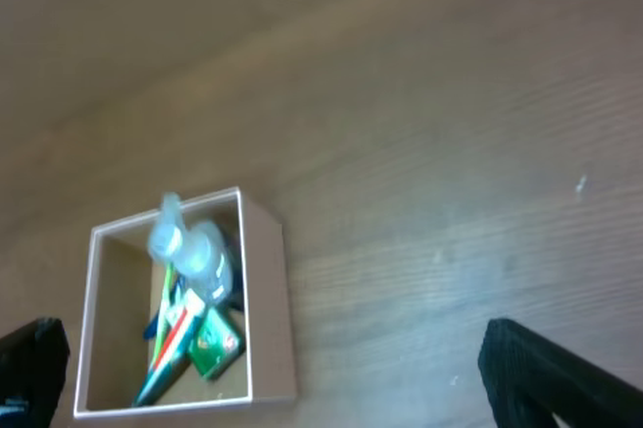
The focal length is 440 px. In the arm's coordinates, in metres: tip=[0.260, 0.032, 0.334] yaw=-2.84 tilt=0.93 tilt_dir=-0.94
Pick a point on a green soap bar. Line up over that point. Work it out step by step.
Green soap bar: at (215, 348)
Going straight down, the gripper lands at: (424, 376)
Offset right in the picture: about -0.201 m
Offset up in the picture: about 0.028 m
Picture right, in the arm's axes = (cos(yaw), sin(yaw)) = (cos(-2.84), sin(-2.84)) = (-0.955, -0.297)
Picture up, in the arm's axes = (-sin(yaw), cos(yaw)) = (0.297, -0.955)
Move = offset right * picture right + offset up * picture up = -0.201 * (-0.955, -0.297) + 0.028 * (0.297, -0.955) = (0.200, 0.033) m
Goal = tip + move = (0.260, 0.032) + (0.200, 0.033) = (0.460, 0.065) m
Length of the move = sqrt(0.200^2 + 0.033^2) = 0.203 m
Lined up before moving (within 0.02 m)? 0.203 >= 0.02, so no
